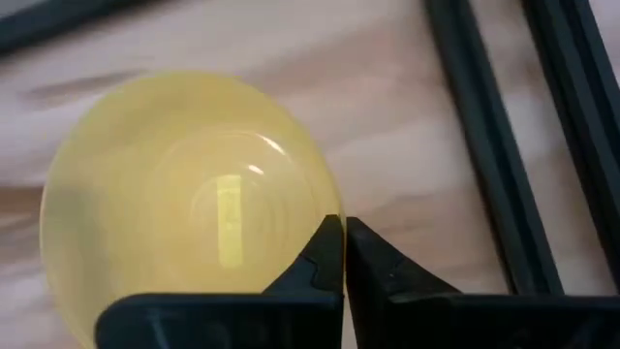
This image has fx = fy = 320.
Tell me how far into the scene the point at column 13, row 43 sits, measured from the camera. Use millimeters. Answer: 248
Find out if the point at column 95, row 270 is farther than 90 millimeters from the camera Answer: Yes.
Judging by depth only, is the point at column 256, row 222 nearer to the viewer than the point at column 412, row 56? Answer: Yes.
